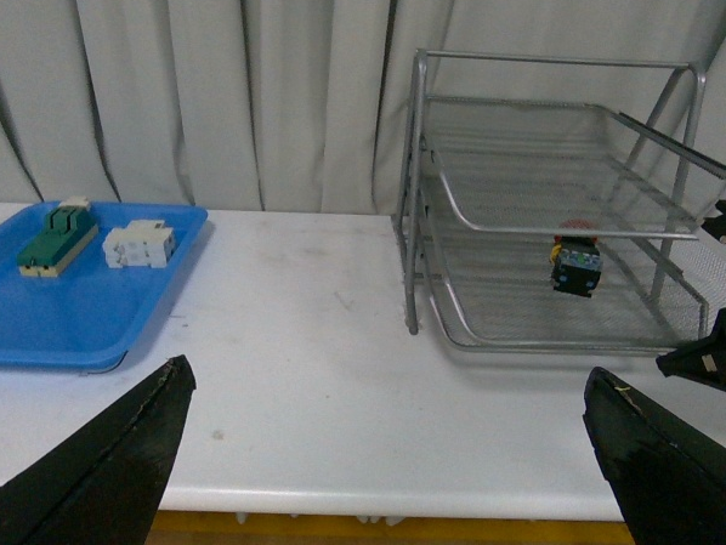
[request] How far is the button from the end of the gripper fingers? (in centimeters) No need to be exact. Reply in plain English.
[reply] That's about 37 centimeters.
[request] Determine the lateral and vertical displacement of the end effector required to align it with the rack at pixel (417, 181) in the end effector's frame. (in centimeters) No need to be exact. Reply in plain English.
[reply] The gripper should go 8 centimeters to the right and 12 centimeters down.
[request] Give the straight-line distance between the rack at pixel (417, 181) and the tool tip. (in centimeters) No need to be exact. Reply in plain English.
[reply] That's about 44 centimeters.
